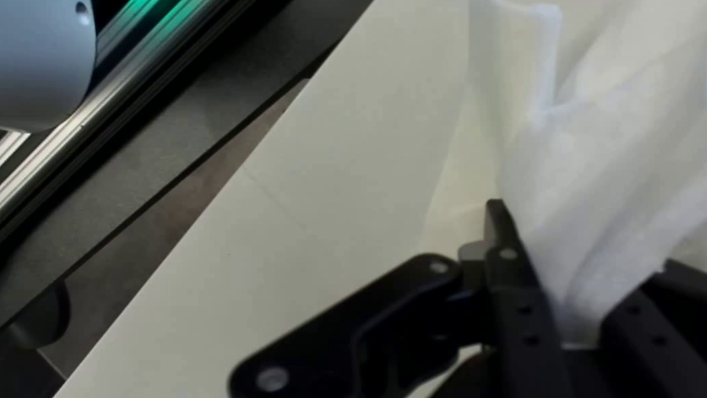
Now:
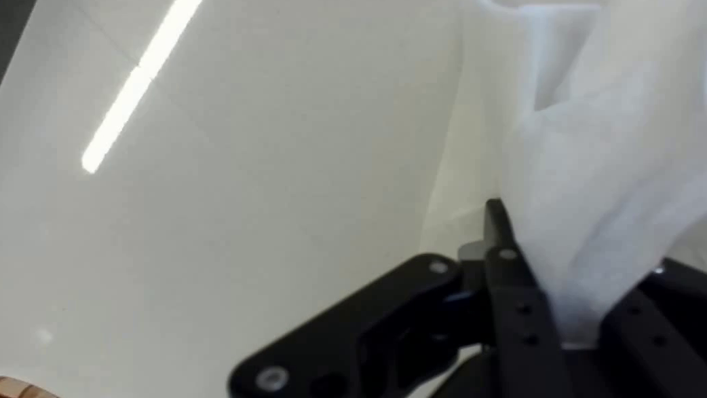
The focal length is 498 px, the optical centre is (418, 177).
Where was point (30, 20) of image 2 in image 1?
[217, 200]
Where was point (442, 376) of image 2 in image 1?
on the gripper
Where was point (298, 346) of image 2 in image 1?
on the gripper
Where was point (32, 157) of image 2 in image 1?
[191, 308]
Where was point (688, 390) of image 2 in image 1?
on the gripper
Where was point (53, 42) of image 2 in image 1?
[233, 217]
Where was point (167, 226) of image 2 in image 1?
hidden
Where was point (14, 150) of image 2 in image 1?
[175, 301]
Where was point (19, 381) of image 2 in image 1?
out of view
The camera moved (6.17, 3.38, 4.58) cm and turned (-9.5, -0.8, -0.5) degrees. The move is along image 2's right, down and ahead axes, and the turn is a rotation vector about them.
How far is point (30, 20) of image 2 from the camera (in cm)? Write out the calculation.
Match in image 1: (217, 200)
Lens distortion: small
Without the rotation = (217, 200) rotated by (9.5, 0.8, 0.5) degrees = (224, 115)
Disparity in x = 224 - 30 = 194 px
Pixels from centre = 224 - 418 = -194 px
Depth = (focal length * move right - pixels from centre * move ahead) / disparity = (498 * 6.17 - (-194) * 4.58) / 194 = (3072.66 - (-888.52)) / 194 = 3961.18 / 194 = 20.4 cm
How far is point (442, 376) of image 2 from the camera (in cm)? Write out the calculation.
Match in image 1: it moves with the camera, so can't triangulate
Depth by eye ≈ 12.1 cm
